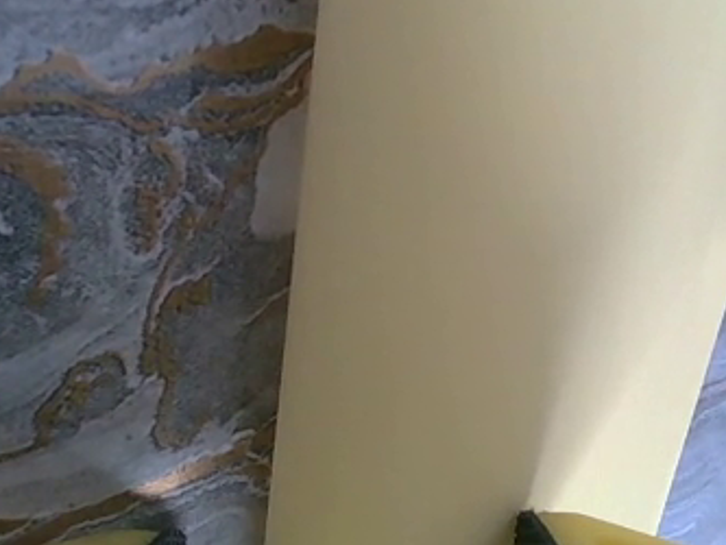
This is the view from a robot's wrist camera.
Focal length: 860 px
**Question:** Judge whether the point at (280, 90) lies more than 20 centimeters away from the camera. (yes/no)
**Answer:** No.

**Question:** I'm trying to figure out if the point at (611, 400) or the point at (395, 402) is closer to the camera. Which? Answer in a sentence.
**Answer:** When the point at (611, 400) and the point at (395, 402) are compared by distance to the camera, the closer is the point at (395, 402).

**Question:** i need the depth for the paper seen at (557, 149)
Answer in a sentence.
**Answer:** The paper seen at (557, 149) is at a depth of 9 centimeters.

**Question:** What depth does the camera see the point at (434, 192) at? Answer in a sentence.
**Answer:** The z-distance from the camera to the point at (434, 192) is 8 centimeters.

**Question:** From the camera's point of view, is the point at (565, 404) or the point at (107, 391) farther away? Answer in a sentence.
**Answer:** Between the point at (107, 391) and the point at (565, 404), the one lying at greater depth is the point at (565, 404).

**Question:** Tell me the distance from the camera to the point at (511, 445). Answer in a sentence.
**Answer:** The distance from the camera to the point at (511, 445) comes out to 10 centimeters.

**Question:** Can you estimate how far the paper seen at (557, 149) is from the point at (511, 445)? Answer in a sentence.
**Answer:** Measured in 3D, the distance from the point at (511, 445) to the paper seen at (557, 149) is 3 centimeters.

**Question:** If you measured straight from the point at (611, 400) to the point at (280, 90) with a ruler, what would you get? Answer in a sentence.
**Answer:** The distance from the point at (611, 400) to the point at (280, 90) is 6 centimeters.

